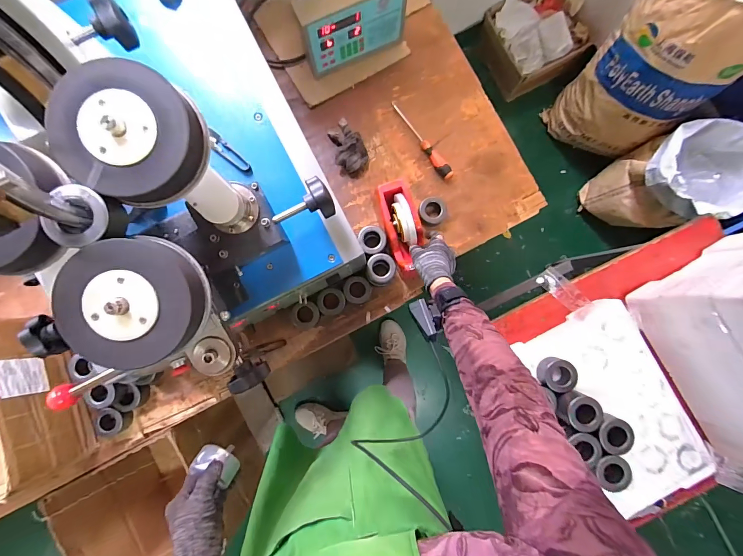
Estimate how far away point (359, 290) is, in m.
0.722
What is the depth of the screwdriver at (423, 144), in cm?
76.8
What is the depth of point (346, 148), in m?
0.716
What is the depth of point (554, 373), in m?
0.618
